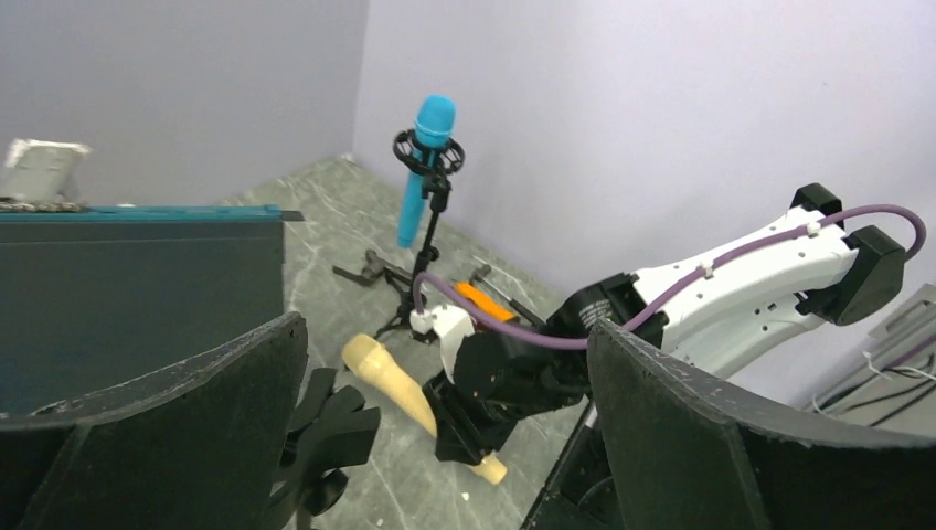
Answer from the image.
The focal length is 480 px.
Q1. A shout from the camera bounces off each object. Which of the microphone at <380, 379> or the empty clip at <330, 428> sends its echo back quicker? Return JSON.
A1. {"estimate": "the empty clip"}

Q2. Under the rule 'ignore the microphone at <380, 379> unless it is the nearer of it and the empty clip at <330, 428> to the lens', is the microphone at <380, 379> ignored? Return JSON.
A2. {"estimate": "yes"}

